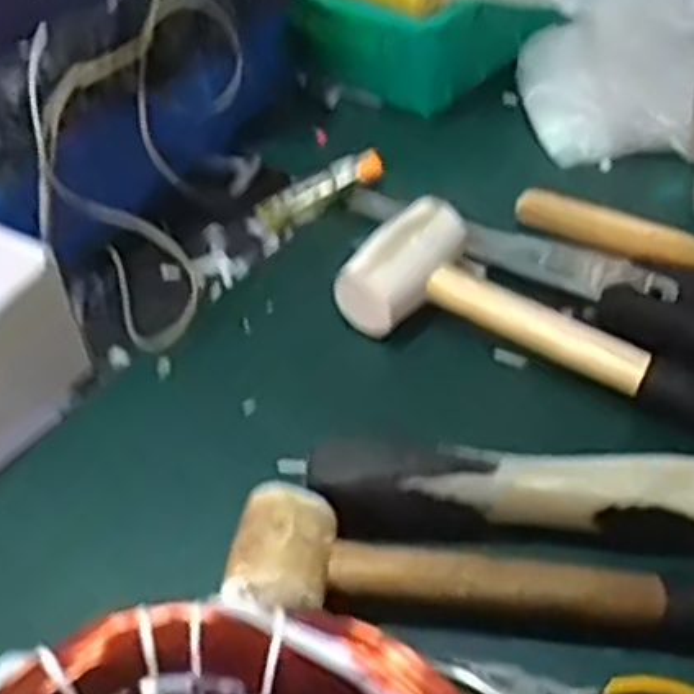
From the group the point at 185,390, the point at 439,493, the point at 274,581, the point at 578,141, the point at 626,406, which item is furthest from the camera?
the point at 578,141

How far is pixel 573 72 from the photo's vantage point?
2.243ft

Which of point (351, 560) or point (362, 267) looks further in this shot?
point (362, 267)

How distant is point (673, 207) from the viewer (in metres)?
0.665

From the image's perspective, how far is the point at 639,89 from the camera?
66.3 centimetres

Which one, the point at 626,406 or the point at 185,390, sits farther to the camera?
the point at 185,390

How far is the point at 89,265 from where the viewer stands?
0.622 meters

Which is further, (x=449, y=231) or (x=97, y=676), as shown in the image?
(x=449, y=231)

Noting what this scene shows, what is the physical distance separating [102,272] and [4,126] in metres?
0.103

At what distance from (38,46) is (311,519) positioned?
0.326 m

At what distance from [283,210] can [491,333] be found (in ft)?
0.600

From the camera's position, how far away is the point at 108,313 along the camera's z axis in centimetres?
60.1

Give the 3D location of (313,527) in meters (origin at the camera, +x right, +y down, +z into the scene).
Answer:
(-0.014, 0.077, 0.417)

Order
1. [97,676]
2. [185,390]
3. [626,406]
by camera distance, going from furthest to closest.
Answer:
[185,390] > [626,406] > [97,676]

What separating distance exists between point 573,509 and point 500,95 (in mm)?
404

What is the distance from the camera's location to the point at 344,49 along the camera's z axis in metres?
0.724

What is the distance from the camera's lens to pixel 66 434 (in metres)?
0.540

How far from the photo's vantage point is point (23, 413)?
0.526 meters

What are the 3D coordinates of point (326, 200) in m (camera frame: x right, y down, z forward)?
(-0.013, -0.094, 0.646)

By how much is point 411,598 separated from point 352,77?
448 millimetres

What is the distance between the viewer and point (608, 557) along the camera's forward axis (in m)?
0.445

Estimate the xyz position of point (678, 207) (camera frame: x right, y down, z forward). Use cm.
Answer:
(22.4, -9.5, 66.3)
